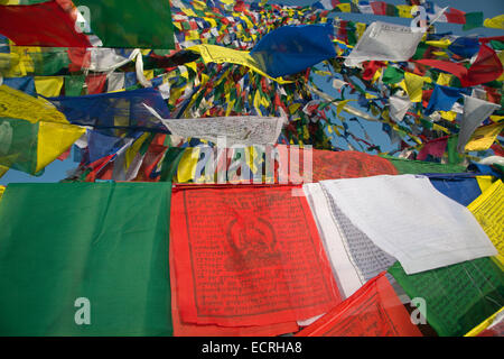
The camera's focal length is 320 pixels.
Which of the fabric flag cloth located at (417, 215) or the yellow prayer flag located at (231, 58) is the shorter distance from the camera?
A: the fabric flag cloth
B: the yellow prayer flag
Answer: A
Would you mind estimating how wide the red prayer flag located at (249, 255) is?
A: 16.6 centimetres
B: 9.1 centimetres
C: 30.2 centimetres
Answer: C
How far does the green prayer flag located at (421, 166) lie from the point of view of this shot?
A: 148.7 centimetres
B: 87.3 centimetres
Answer: B
Sanity check: how long is the fabric flag cloth located at (417, 215) really?
A: 76.3 centimetres
B: 36.4 centimetres
Answer: B
